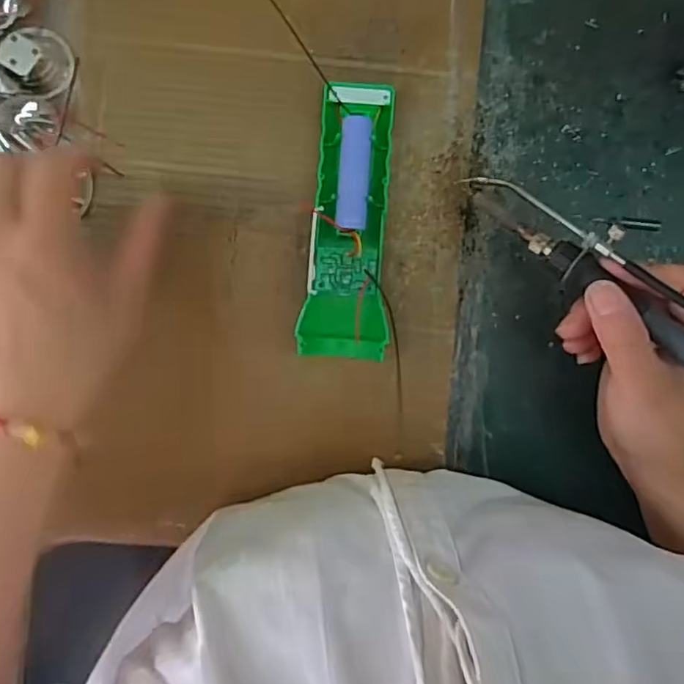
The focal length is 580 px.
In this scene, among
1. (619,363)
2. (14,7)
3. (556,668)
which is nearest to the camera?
(556,668)

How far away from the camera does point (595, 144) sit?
0.34 metres

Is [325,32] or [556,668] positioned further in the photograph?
[325,32]

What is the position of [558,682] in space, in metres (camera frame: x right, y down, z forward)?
(0.074, 0.112, 0.222)

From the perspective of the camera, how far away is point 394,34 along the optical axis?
0.33 m

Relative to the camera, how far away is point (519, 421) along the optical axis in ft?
1.20

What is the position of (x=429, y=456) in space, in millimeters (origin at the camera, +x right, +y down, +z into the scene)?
(52, 63, 360)

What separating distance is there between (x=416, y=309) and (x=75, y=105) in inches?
9.51

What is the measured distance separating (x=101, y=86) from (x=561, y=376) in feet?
1.09

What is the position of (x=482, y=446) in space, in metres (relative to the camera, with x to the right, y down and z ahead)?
(0.086, 0.059, 0.368)

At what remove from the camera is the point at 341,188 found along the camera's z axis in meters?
0.32

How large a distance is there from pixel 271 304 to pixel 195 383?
0.06 metres

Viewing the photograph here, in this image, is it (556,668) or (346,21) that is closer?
(556,668)

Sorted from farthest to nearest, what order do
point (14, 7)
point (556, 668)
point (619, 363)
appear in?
point (14, 7) > point (619, 363) > point (556, 668)

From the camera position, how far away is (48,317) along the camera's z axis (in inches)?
9.32

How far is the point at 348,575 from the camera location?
254mm

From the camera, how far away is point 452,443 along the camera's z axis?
36.3 cm

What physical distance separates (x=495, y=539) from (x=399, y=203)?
18.6 centimetres

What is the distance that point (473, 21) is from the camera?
0.32m

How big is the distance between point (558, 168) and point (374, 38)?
13.9cm

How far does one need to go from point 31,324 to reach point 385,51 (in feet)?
0.81

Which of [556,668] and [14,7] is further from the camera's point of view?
[14,7]

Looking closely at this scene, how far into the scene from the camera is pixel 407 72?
330mm
